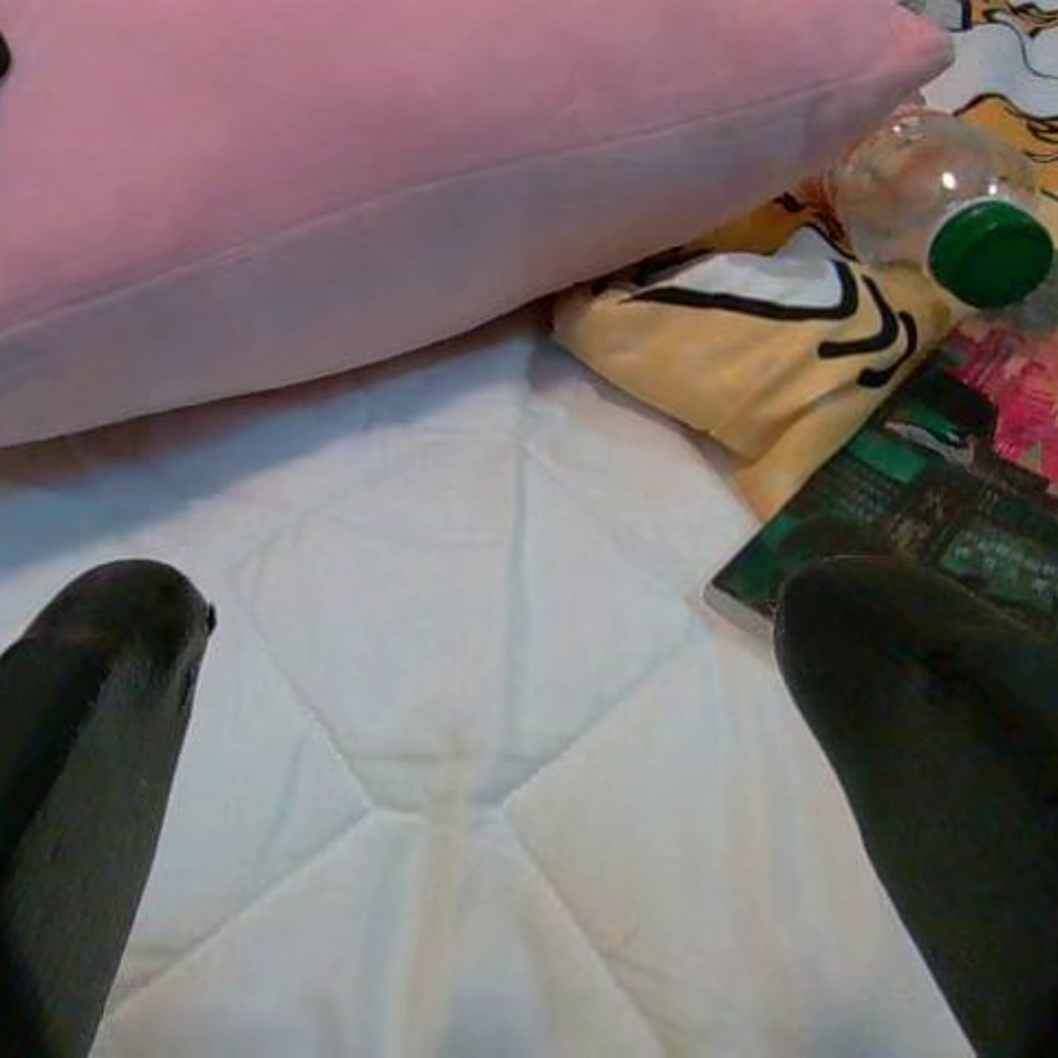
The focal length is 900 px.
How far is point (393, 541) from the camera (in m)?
0.30
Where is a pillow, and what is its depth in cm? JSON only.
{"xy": [208, 199], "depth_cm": 25.6}
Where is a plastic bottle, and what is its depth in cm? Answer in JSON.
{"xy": [940, 197], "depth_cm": 31.7}
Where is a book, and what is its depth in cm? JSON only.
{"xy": [992, 472], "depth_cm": 27.2}
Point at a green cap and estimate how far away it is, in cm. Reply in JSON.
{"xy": [992, 252], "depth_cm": 28.2}
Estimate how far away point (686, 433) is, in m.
0.32
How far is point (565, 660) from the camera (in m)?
0.26
